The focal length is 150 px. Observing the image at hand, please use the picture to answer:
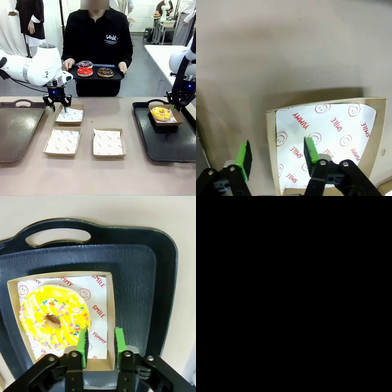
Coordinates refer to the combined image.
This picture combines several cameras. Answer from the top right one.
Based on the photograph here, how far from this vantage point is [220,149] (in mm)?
166

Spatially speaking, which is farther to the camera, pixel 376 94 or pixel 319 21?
pixel 376 94

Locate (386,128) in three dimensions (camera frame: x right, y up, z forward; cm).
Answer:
(14.4, -4.6, 19.4)

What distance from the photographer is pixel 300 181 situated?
0.193 meters

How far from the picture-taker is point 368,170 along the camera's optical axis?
180 millimetres

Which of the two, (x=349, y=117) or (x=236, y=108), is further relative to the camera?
(x=349, y=117)

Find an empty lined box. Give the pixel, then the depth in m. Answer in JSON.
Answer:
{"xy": [327, 123], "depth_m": 0.176}

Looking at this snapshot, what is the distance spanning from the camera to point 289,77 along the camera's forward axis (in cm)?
15.7

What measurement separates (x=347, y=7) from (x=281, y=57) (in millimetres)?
103

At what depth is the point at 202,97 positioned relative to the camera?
14.9 centimetres

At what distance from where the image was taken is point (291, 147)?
0.581ft

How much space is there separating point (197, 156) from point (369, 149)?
23.9cm

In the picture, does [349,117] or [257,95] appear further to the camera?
[349,117]

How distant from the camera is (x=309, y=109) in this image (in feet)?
0.545

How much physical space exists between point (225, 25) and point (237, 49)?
0.104 ft

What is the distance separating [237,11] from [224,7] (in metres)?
0.017

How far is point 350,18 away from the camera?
15.1cm

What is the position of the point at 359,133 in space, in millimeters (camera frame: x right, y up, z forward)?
(90, -47, 186)
